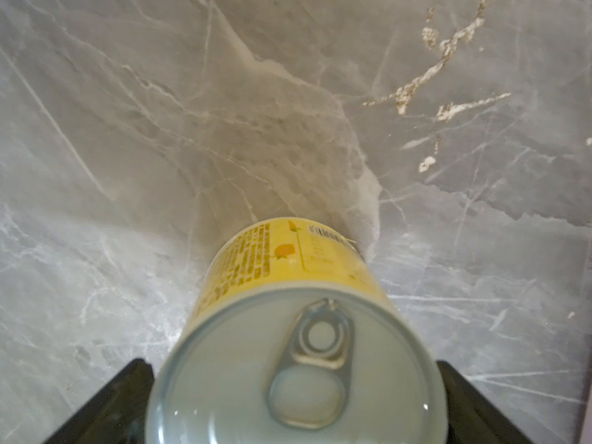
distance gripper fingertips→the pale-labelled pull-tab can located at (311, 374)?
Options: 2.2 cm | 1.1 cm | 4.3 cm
2.2 cm
